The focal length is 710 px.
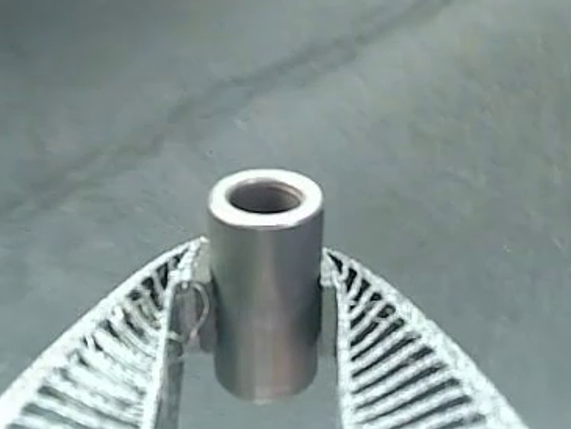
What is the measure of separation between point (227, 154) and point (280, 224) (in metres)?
0.183

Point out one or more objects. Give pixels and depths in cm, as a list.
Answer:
- grey sleeve (265, 299): 11.8 cm

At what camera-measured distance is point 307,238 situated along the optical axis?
4.53 inches

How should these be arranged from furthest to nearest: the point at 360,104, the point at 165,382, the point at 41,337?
1. the point at 360,104
2. the point at 41,337
3. the point at 165,382

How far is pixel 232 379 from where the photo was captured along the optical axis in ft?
0.426

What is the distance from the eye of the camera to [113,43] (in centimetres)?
31.2

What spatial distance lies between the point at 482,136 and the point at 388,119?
4.1 centimetres

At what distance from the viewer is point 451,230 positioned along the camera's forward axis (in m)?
0.283

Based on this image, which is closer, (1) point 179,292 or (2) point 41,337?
(1) point 179,292

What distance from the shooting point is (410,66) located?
0.323 meters

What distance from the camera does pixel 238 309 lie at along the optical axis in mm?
120

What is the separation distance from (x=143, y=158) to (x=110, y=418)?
20.3cm

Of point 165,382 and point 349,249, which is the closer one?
point 165,382

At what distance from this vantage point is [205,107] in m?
0.300

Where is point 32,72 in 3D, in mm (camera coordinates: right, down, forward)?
(-109, -61, 300)

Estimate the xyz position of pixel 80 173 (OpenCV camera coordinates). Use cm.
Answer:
(-8.1, -1.6, 28.0)

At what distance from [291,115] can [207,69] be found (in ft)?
0.143

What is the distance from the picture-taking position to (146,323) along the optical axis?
10.7 centimetres
